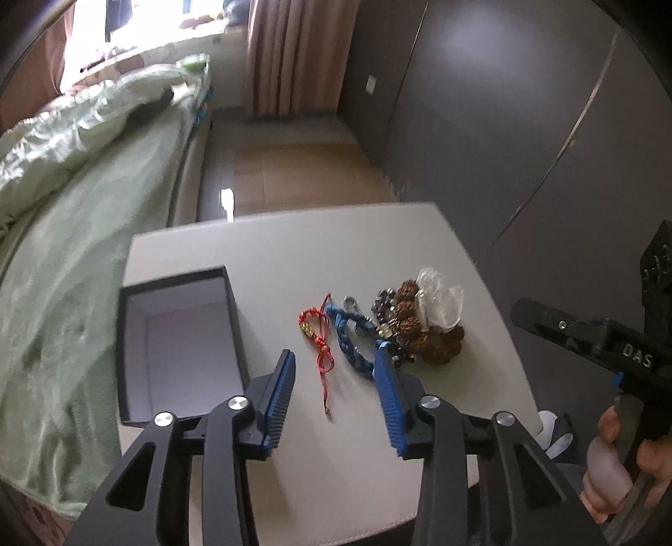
Checking: how far is the white table seen at (294, 261) from my camera right now? That's 10.9 in.
What's the z-distance of the grey wardrobe seen at (525, 126) from the camera? Roughly 16.0 in.
Checking: how far is the black open box seen at (181, 340) from my camera right now? About 8.1 in from the camera.
For the surface at (492, 179) and the surface at (461, 271), which is farther from the camera? The surface at (492, 179) is further.
So how far away from us is the surface at (139, 371) in this picture? About 6.4 in.
Between the surface at (518, 395) and the grey wardrobe seen at (525, 126), what's the distance? ~23.9 in
